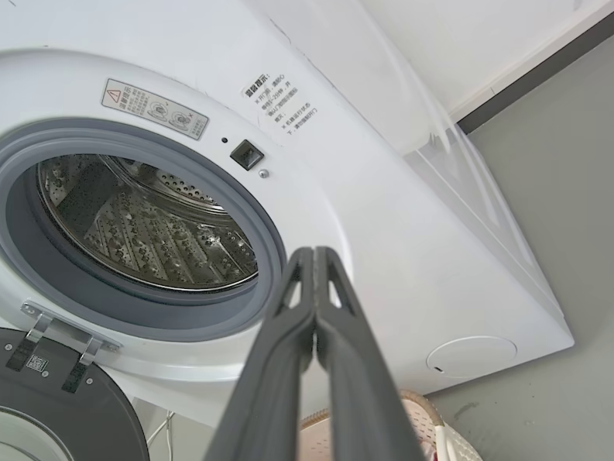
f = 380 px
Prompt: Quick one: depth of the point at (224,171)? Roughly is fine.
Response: 14 inches

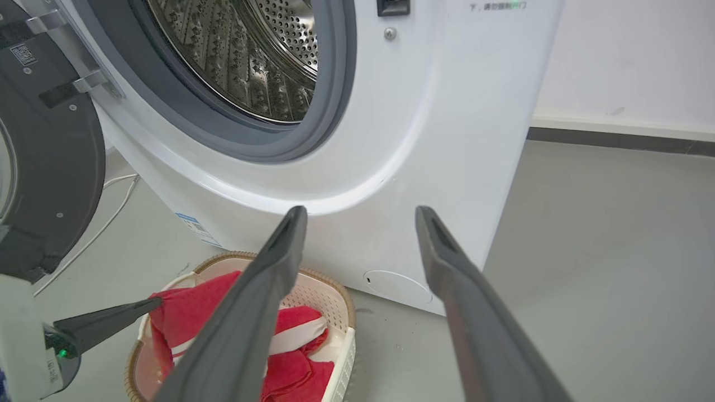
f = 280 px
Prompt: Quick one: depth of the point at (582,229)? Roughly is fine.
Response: 22 inches

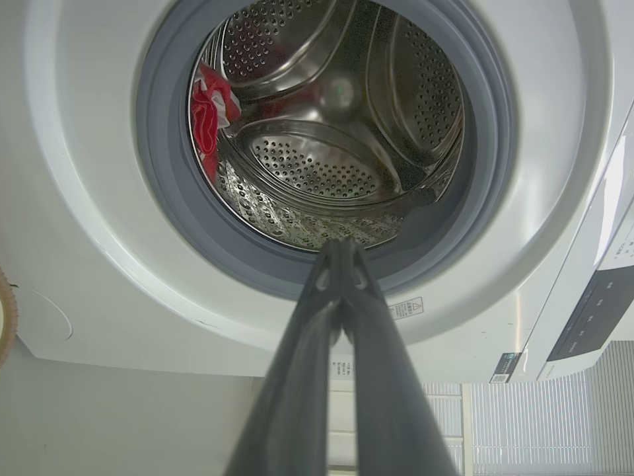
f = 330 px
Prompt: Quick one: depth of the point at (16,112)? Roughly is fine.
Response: 12 inches

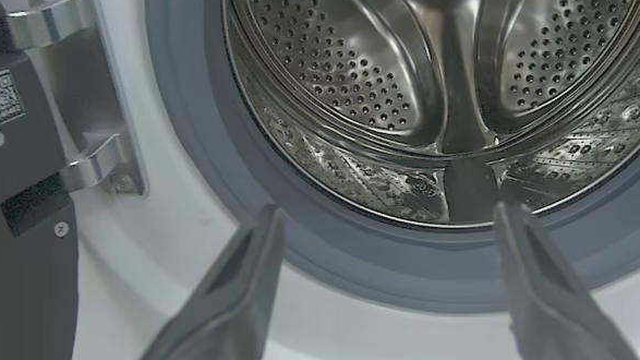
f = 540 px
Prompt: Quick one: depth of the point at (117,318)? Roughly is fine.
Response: 15 inches

